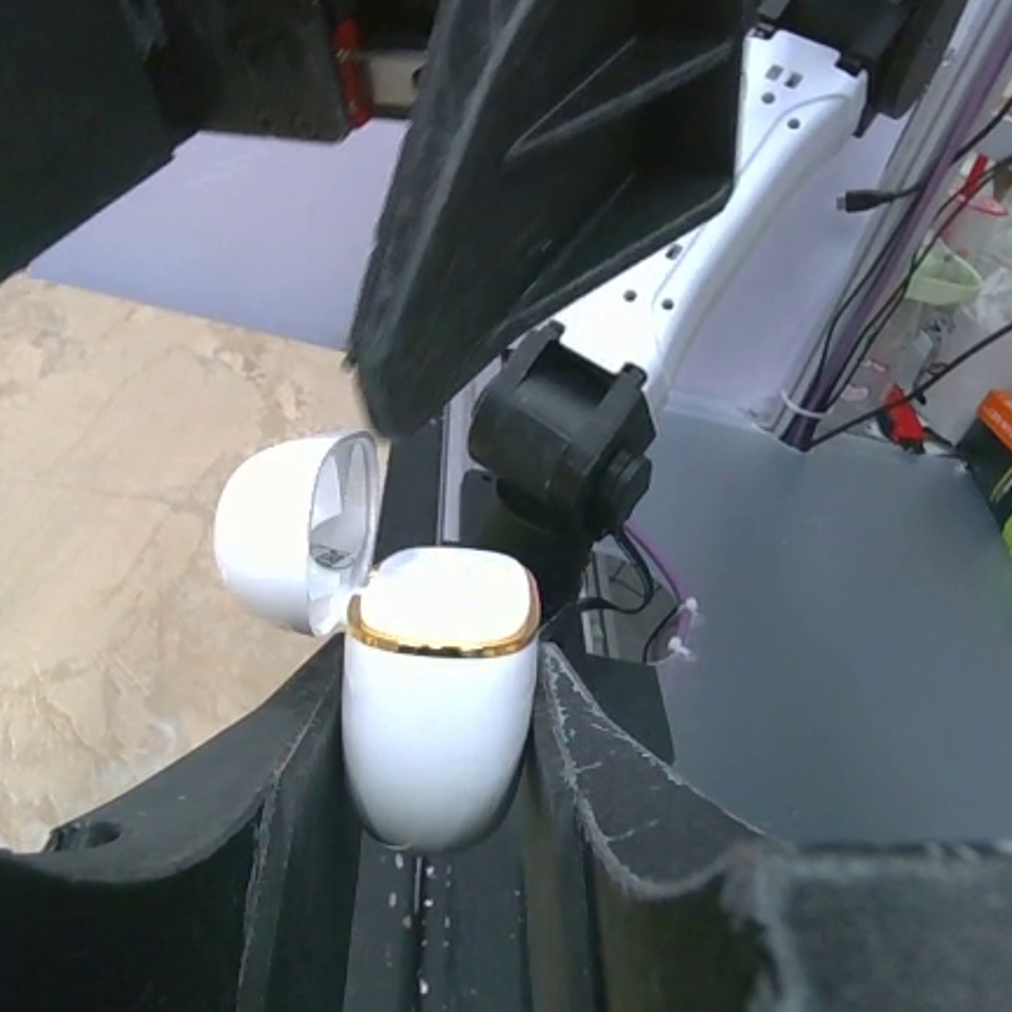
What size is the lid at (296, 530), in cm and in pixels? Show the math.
Physical size: about 2.3 cm
Edges: (296, 441), (296, 631)
Size in the image = 631 - 441 = 190 px
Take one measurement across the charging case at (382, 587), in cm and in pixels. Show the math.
Physical size: about 5.0 cm
Edges: (297, 441), (506, 799)
Size in the image = sqrt((506 - 297)^2 + (799 - 441)^2) = 415 px
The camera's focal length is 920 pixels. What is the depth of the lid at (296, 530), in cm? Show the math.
Depth = focal length * physical size / size in the image = 920 * 2.3 / 190 = 11.1 cm
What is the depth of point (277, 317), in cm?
73.1
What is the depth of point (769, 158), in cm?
43.2
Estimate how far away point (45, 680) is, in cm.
40.2
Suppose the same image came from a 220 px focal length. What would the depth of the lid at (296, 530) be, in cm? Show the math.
Depth = focal length * physical size / size in the image = 220 * 2.3 / 190 = 2.7 cm
